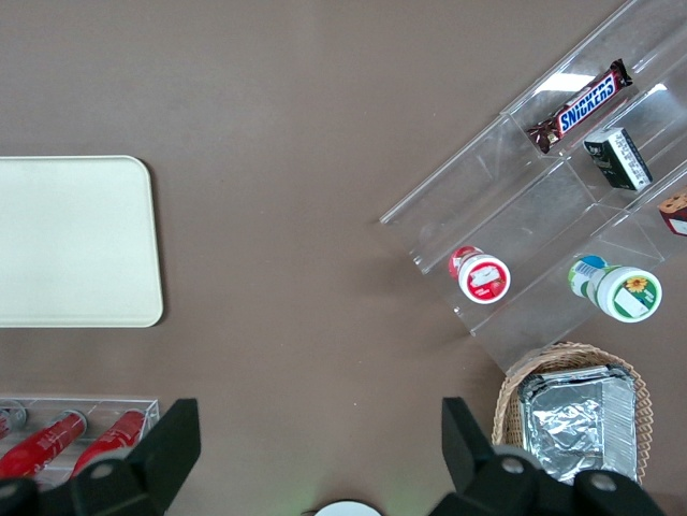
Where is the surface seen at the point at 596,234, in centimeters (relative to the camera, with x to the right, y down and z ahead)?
(33.3, -2.7, 58.0)

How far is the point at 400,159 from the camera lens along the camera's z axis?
59.7cm

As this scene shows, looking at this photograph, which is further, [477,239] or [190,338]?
[190,338]

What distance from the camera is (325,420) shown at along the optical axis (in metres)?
0.69

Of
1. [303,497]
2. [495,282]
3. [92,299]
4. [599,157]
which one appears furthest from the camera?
[303,497]

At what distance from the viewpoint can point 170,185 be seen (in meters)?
0.62

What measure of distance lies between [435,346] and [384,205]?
22.9 cm

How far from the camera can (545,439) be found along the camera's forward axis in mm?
575

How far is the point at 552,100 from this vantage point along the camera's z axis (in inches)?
22.33

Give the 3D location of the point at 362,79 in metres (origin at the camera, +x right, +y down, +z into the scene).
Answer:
(0.016, -0.237, 0.576)

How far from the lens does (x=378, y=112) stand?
0.58 metres

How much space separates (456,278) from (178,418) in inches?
14.59

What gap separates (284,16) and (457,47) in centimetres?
23.1

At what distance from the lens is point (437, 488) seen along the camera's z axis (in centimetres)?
70.7

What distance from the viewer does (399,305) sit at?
64.0 cm

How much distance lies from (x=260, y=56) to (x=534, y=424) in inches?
24.19

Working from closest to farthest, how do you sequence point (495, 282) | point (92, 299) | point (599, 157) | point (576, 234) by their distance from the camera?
point (495, 282) < point (599, 157) < point (576, 234) < point (92, 299)

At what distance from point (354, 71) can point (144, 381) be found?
57.1cm

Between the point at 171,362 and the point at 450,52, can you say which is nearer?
the point at 450,52

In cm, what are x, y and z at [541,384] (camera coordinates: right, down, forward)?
(25.7, 17.4, 57.4)

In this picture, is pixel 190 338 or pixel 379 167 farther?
pixel 190 338

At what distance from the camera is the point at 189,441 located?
0.431ft

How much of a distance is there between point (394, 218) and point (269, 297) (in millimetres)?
221
